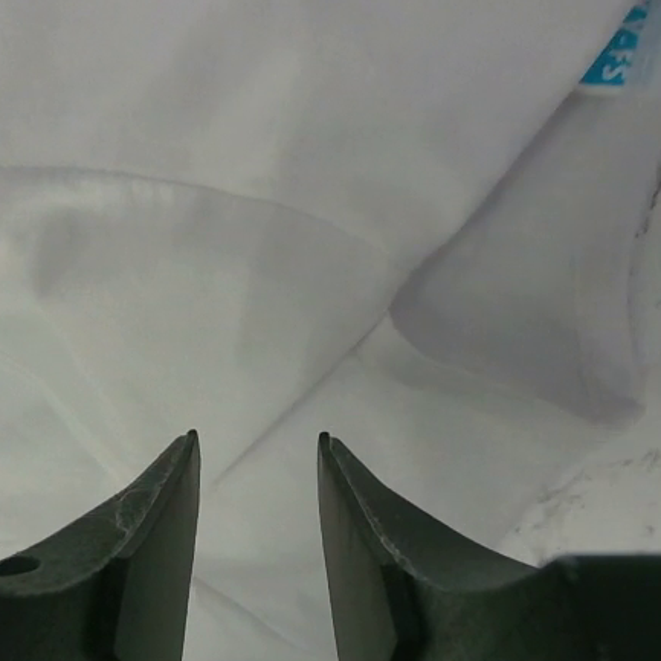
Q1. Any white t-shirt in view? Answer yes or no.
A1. yes

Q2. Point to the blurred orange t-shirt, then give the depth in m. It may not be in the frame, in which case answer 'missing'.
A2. missing

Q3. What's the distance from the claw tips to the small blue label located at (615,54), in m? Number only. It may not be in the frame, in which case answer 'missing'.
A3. 0.127

